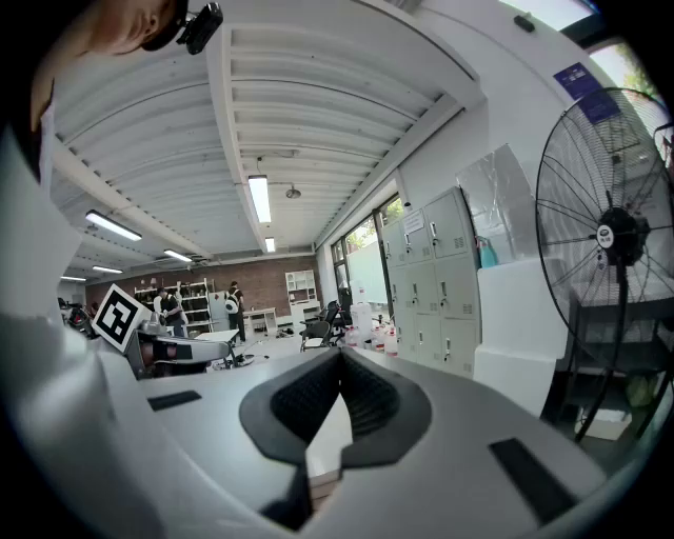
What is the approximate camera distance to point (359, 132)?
142.8 centimetres

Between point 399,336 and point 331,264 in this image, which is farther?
point 331,264

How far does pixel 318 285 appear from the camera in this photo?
199.92 inches

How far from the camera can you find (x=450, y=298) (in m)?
1.011

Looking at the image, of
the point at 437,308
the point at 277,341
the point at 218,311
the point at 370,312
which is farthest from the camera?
the point at 218,311

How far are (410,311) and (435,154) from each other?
1639 millimetres

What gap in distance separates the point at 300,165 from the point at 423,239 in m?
1.765

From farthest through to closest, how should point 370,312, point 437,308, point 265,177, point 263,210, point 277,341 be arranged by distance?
point 277,341
point 370,312
point 263,210
point 265,177
point 437,308

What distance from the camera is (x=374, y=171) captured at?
2.095m

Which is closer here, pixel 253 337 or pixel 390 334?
pixel 390 334

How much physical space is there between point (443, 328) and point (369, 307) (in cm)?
180.3

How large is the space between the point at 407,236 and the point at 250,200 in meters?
2.216

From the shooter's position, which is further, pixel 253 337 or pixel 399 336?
pixel 253 337

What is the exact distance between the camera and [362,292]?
2.888 m

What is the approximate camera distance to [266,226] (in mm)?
3514

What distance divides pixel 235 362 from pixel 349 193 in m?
3.574

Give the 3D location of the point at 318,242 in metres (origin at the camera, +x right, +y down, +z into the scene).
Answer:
(-0.690, -0.894, 4.852)

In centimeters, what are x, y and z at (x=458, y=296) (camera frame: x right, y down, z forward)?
(81.1, 17.1, 94.8)

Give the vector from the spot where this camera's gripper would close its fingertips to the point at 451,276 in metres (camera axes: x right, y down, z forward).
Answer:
(0.787, -0.019, 0.890)

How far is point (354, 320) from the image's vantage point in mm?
2888

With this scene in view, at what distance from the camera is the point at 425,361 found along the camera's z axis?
1243 mm

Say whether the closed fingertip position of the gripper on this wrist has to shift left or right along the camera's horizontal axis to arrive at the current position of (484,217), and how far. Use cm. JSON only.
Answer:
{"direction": "right", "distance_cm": 91.4}

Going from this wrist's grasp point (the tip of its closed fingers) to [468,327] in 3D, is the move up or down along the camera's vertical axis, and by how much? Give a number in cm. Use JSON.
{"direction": "down", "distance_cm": 33.1}

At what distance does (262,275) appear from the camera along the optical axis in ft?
15.633

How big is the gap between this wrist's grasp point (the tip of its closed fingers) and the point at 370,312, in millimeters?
2861

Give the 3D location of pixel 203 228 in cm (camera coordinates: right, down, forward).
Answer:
(-297.5, -92.5, 277.2)

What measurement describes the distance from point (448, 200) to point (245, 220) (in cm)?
343.8
